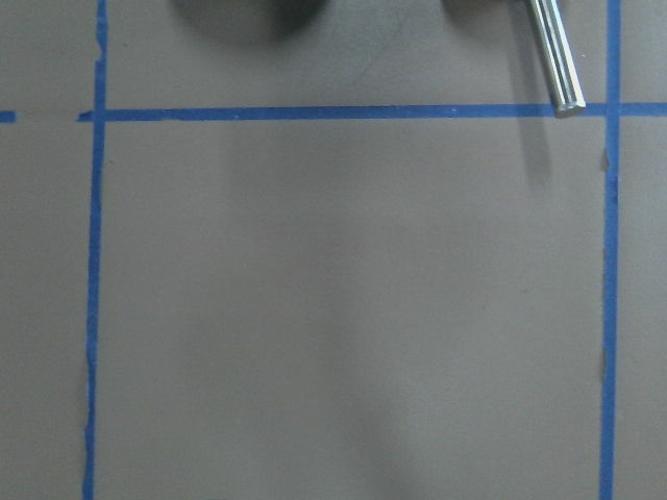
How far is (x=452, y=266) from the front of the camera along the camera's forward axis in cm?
36.8

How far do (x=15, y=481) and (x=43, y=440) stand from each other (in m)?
0.043

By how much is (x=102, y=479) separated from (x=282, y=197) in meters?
0.269

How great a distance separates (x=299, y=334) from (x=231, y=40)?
240 millimetres

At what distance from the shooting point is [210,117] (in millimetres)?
383

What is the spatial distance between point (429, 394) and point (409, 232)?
12.4cm

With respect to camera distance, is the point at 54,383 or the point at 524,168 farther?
the point at 54,383

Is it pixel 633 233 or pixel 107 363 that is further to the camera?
pixel 107 363

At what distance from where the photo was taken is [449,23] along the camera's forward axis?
37.0 cm

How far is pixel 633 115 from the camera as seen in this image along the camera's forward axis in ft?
1.181

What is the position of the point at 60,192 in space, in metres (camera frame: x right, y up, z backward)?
(-0.223, 0.046, -0.391)

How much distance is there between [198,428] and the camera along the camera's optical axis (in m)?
0.380

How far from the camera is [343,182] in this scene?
0.374m

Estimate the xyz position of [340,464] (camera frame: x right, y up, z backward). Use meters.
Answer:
(0.004, -0.166, -0.372)

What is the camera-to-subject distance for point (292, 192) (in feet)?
1.238

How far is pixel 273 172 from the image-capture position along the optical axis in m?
0.379

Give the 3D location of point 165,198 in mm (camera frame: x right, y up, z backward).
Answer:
(-135, 40, -385)

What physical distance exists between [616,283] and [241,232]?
287 millimetres

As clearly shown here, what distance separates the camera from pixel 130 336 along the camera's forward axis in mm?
386

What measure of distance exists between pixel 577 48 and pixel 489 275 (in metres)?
0.184
